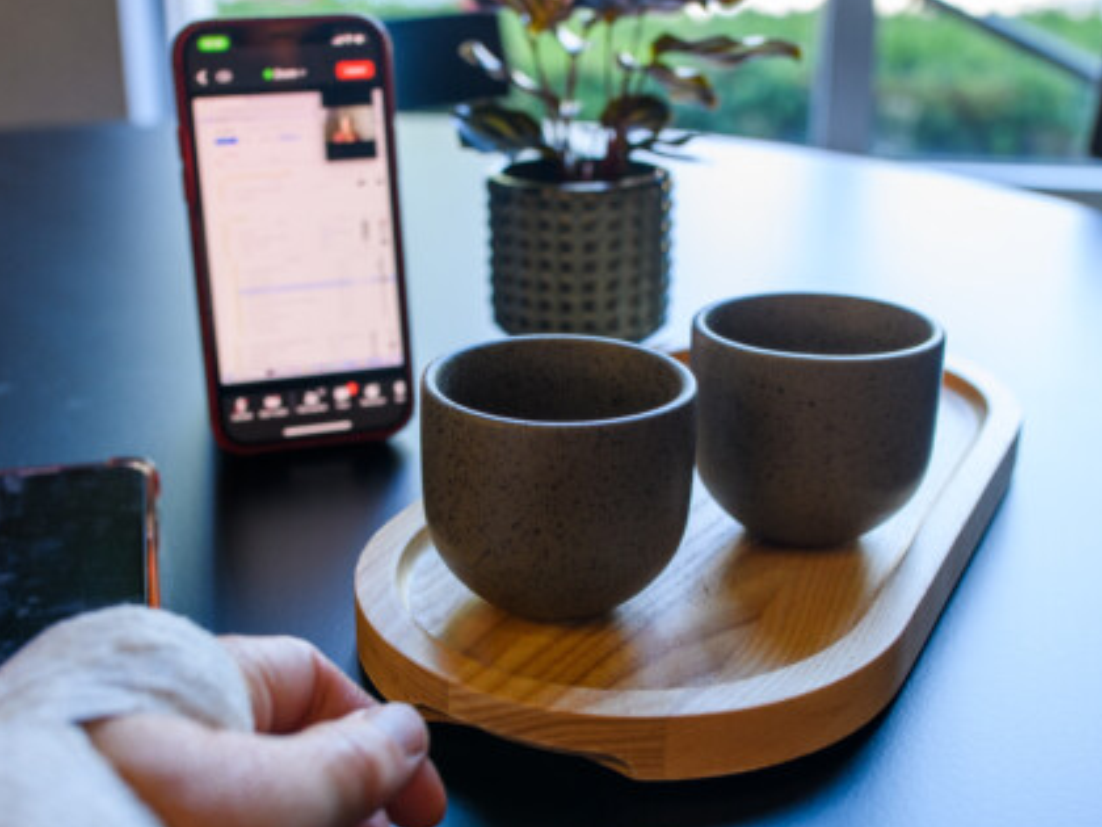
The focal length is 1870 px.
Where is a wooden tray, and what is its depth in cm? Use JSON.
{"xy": [699, 628], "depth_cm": 56.3}
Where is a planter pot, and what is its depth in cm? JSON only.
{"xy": [581, 253], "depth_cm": 74.6}
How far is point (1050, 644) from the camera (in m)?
0.57
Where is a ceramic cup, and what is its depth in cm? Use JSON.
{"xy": [557, 468], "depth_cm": 51.9}
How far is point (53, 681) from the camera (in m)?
0.43
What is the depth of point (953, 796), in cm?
50.3
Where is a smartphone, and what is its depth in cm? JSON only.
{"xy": [295, 227], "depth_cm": 71.2}
